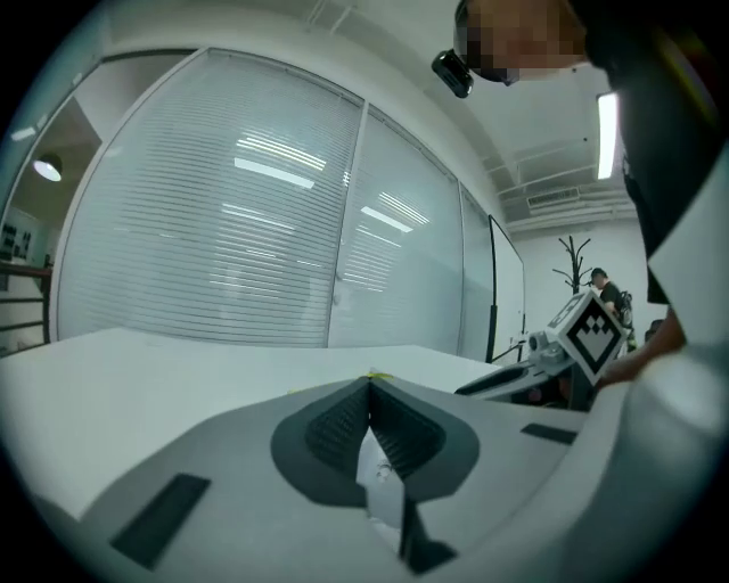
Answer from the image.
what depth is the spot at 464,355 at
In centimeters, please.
125.0 cm.

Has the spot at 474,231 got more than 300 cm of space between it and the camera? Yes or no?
No.

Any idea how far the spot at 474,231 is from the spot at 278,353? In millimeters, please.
1806 mm.

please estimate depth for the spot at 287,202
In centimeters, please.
55.6 cm.

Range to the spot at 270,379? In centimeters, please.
29.3 cm.

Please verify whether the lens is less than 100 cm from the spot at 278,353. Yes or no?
Yes.

